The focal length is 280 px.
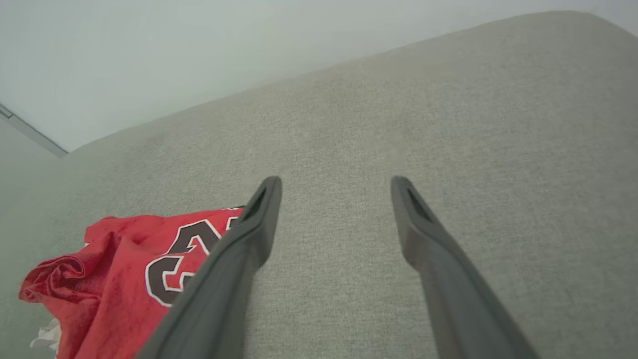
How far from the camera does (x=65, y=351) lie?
21.5 cm

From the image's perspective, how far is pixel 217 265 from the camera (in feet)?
0.235

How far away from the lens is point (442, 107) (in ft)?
0.947

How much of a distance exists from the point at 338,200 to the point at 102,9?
69.2cm

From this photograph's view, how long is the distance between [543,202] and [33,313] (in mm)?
534

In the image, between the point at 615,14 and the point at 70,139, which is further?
the point at 70,139

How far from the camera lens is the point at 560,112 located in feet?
0.779

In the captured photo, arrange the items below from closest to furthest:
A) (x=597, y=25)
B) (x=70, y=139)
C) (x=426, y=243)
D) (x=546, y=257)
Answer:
(x=426, y=243) < (x=546, y=257) < (x=597, y=25) < (x=70, y=139)

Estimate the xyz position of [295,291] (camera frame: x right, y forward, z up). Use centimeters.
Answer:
(-1.9, 22.6, -9.0)

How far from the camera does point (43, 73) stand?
0.710 m

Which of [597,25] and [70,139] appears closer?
[597,25]

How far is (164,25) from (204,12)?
10.1 centimetres

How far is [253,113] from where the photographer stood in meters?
0.417

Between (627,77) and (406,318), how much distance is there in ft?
1.051

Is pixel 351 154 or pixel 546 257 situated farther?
pixel 351 154

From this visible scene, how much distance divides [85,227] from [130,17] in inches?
18.53

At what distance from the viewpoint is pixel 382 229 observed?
0.228 metres

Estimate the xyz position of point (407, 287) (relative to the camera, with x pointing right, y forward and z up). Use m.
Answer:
(0.064, 0.199, -0.078)

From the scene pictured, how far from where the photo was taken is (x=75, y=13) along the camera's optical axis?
0.582m

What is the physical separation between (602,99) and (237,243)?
34.0 cm

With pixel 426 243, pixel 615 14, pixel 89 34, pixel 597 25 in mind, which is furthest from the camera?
pixel 89 34

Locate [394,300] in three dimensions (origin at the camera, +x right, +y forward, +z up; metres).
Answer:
(0.054, 0.198, -0.087)

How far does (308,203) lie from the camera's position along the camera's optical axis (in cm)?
26.7
